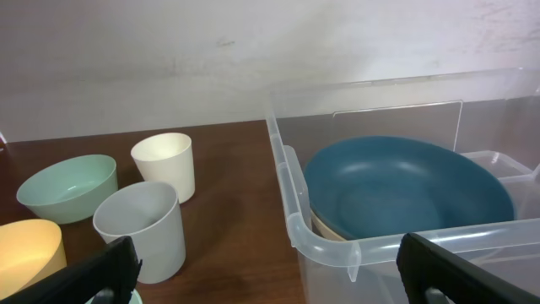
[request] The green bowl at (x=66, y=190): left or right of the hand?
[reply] Left
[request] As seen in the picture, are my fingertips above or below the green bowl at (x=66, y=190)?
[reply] Below
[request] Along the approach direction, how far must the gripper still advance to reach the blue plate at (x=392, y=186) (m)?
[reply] 0.226 m
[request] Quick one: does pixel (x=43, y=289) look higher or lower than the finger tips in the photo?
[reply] Lower
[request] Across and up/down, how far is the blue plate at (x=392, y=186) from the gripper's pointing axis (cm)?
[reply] Right: 15.6 cm and down: 12.1 cm
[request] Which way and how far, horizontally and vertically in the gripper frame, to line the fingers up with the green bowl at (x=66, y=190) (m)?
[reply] Left: 0.314 m and down: 0.162 m
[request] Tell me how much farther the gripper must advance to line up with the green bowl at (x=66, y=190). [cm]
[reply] 27.5 cm
